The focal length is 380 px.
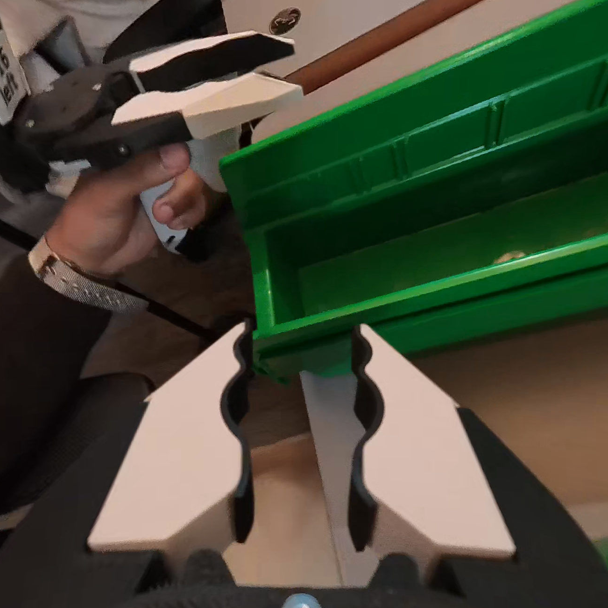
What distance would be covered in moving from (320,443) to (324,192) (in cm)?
16.6

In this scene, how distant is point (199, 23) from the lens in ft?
1.921

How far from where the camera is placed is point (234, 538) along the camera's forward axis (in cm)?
6.8

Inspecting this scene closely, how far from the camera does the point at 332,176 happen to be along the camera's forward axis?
0.216 metres

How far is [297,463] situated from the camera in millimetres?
367

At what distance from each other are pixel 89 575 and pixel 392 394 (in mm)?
72

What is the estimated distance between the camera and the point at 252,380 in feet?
3.613

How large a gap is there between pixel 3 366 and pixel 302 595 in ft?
1.141

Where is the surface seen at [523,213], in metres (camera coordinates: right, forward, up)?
(0.138, 0.247, 0.054)

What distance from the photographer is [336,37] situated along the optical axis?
0.400 metres

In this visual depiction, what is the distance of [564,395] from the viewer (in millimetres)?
220

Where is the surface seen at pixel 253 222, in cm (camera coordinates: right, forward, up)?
(-3.0, 23.8, 4.7)

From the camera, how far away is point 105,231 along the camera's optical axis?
0.876 ft

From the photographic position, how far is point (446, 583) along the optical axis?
0.186 feet

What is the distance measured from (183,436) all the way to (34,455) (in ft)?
1.108

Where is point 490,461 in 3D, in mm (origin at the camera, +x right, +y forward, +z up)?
(38, 73, -33)
